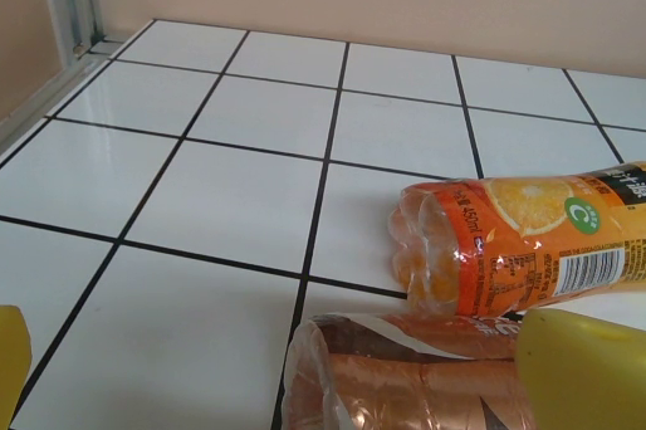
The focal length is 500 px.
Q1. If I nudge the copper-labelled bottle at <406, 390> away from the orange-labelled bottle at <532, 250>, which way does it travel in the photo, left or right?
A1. left

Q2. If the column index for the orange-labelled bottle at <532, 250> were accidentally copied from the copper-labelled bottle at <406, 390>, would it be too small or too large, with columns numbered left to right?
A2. too small

